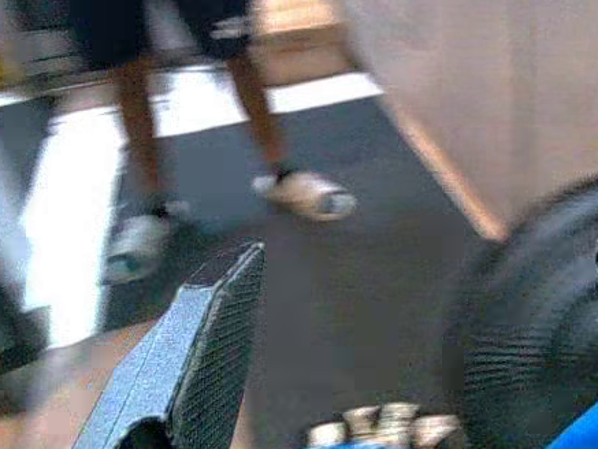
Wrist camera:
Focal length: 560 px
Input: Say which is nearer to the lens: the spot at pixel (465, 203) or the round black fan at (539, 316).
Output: round black fan at (539, 316)
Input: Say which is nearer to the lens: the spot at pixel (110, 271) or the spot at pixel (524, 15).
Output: spot at pixel (524, 15)
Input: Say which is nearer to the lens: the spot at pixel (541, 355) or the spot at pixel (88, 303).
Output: spot at pixel (541, 355)
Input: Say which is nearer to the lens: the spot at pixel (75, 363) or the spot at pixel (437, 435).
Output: spot at pixel (437, 435)
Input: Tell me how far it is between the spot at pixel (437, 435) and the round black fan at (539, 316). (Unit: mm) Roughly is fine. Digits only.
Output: 473
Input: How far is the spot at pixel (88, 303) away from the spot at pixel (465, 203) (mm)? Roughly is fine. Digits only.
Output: 834
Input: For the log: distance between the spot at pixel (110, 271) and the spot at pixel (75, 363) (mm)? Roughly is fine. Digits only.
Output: 222
